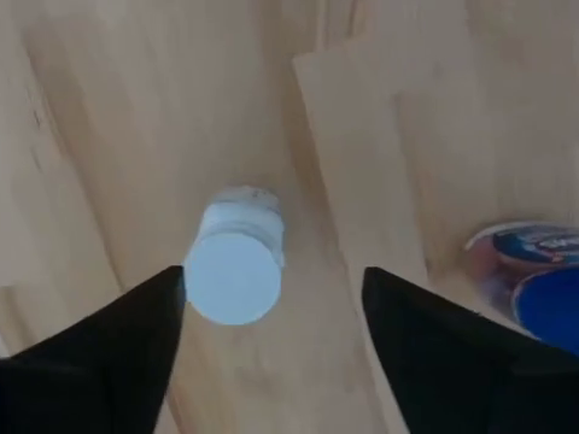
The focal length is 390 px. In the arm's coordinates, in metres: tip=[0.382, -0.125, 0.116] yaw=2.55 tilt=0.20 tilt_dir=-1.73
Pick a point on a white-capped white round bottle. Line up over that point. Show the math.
White-capped white round bottle: pixel (235, 261)
Where the gripper would land: (281, 264)
Offset right in the picture ≈ -0.015 m
Offset up in the picture ≈ 0.001 m
Picture right, in the arm's axes = (cos(yaw), sin(yaw)) = (cos(2.55), sin(2.55)) = (-0.830, 0.558)
Picture up, in the arm's axes = (-sin(yaw), cos(yaw)) = (-0.558, -0.830)
Move = offset right * picture right + offset up * picture up = -0.015 * (-0.830, 0.558) + 0.001 * (-0.558, -0.830) = (0.012, -0.009) m
Target = tip + move = (0.382, -0.125) + (0.012, -0.009) = (0.394, -0.134) m
Distance to move = sqrt(0.012^2 + (-0.009)^2) = 0.015 m
Lined up before the move (within 0.02 m)? 0.015 < 0.02, so yes
